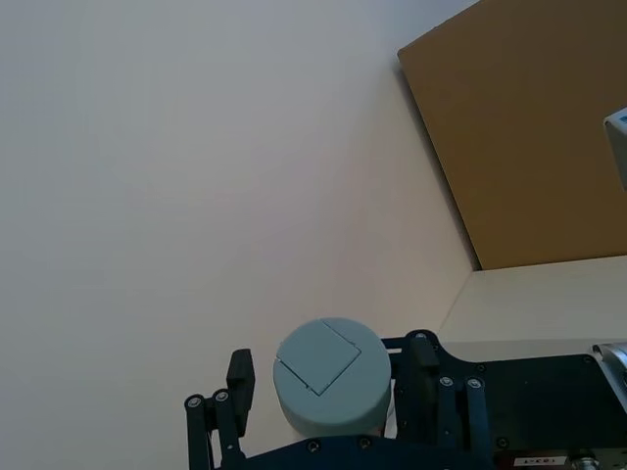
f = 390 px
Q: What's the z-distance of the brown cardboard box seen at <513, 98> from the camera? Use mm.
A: It's about 715 mm away.
